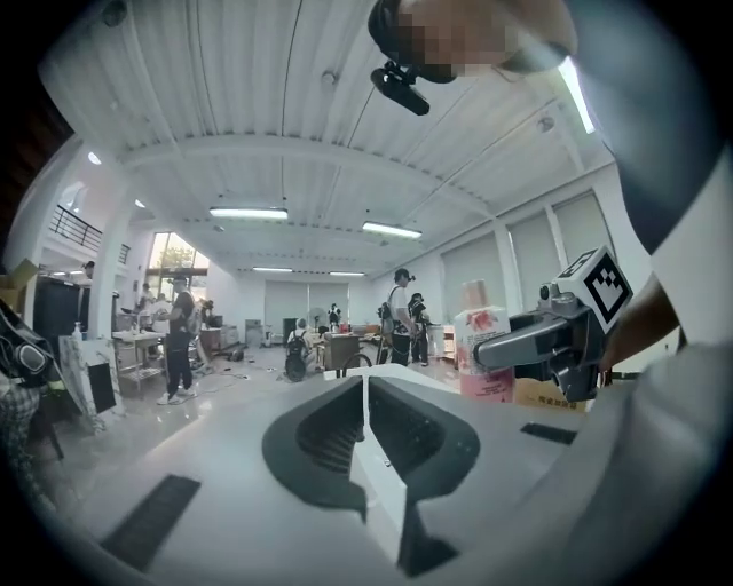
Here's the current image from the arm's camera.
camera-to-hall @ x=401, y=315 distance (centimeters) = 200
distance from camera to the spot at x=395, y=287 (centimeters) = 213
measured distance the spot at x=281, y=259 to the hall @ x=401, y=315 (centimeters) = 429
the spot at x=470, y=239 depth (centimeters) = 346
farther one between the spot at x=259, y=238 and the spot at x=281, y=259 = spot at x=281, y=259
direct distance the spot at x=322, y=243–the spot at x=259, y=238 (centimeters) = 155
